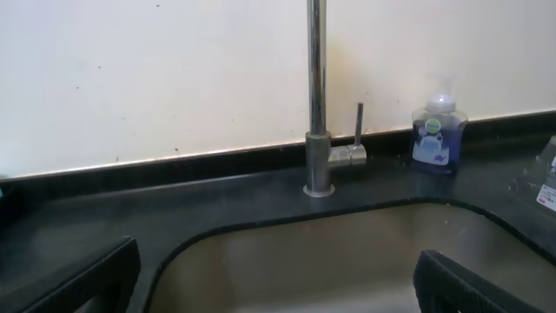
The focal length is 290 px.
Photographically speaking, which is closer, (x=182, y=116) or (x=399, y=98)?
(x=182, y=116)

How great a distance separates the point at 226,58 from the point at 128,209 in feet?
0.927

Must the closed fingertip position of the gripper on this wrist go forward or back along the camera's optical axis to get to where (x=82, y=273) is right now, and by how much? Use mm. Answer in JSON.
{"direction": "back", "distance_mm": 25}

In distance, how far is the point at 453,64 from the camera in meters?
0.516

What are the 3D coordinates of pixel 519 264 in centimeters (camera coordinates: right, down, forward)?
(27.4, 11.9, 31.8)

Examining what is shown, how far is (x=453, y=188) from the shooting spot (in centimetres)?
43.2

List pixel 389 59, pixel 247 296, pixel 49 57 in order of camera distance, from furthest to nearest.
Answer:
pixel 389 59 > pixel 49 57 > pixel 247 296

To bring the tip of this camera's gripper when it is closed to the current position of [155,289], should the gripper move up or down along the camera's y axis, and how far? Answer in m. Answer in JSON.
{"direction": "down", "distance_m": 0.104}

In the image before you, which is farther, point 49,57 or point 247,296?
point 49,57

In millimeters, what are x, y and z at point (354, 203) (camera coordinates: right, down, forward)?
(115, 64, 417)

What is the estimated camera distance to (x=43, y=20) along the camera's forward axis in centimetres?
39.4

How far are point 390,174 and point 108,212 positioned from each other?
46.4 centimetres

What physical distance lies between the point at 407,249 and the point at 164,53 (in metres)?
0.451

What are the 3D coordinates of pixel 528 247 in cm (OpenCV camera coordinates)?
(29.1, 10.2, 32.6)

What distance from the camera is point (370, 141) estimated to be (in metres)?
0.529

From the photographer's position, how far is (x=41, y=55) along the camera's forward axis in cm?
40.9

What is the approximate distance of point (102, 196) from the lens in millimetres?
484

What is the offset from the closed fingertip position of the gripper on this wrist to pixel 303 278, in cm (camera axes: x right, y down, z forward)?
(3.5, 12.2, 27.6)

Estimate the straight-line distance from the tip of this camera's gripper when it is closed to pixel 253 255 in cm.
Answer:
29.1

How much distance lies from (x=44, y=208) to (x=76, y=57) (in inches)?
9.85

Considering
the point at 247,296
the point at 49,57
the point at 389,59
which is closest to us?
the point at 247,296

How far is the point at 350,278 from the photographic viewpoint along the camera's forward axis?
1.194 ft

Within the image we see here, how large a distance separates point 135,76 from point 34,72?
14.0 cm

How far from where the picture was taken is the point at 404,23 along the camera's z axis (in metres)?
0.474

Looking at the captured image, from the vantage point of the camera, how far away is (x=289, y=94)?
1.590ft

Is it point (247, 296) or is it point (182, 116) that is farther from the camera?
point (182, 116)

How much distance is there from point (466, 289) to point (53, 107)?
1.801 ft
